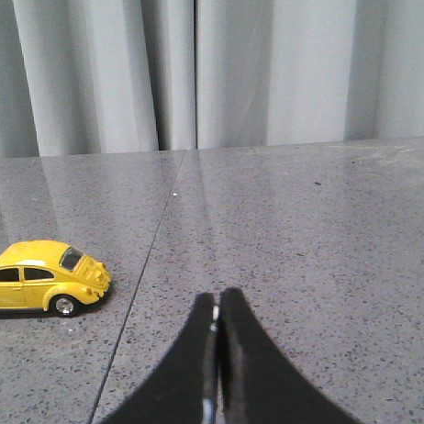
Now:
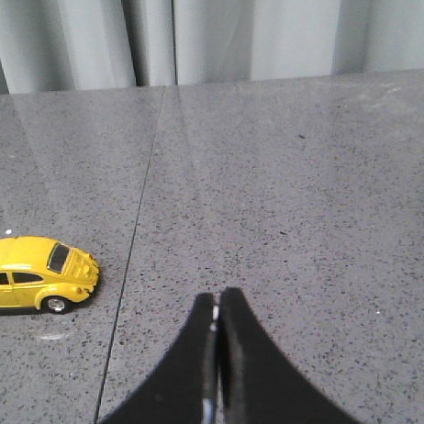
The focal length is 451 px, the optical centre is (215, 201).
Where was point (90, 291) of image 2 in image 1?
[100, 295]
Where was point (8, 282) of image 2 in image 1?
[19, 278]
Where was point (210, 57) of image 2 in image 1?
[229, 124]
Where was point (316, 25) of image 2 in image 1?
[328, 95]
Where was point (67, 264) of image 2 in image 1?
[79, 265]
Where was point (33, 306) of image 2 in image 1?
[41, 307]
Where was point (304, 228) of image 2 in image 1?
[321, 250]
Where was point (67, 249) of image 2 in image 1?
[80, 254]
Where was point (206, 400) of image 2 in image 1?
on the gripper
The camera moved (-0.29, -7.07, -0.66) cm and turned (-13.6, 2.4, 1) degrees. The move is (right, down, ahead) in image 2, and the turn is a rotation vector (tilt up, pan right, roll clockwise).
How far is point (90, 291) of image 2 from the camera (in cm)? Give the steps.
Same point in image 1: (100, 295)
Lens distortion: small
With the camera's turn undone = (100, 295) rotated by (13.6, -2.4, -1) degrees = (83, 189)
Shift in y = 189 - 291 = -102 px
Pixels from centre = 189 - 201 = -12 px
Depth = (focal length · move down - pixels from centre · move ahead) / shift = (451 · (-7.07) - (-12) · (-0.66)) / (-102) = (-3188.57 - 7.92) / (-102) = -3196.49 / (-102) = 31.3 cm
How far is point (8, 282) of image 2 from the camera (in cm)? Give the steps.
Same point in image 1: (19, 278)
Lens distortion: small
With the camera's turn undone = (19, 278) rotated by (13.6, -2.4, -1) degrees = (-1, 174)
Shift in y = 174 - 282 = -108 px
Pixels from centre = 174 - 201 = -27 px
Depth = (focal length · move down - pixels from centre · move ahead) / shift = (451 · (-7.07) - (-27) · (-0.66)) / (-108) = (-3188.57 - 17.82) / (-108) = -3206.39 / (-108) = 29.7 cm
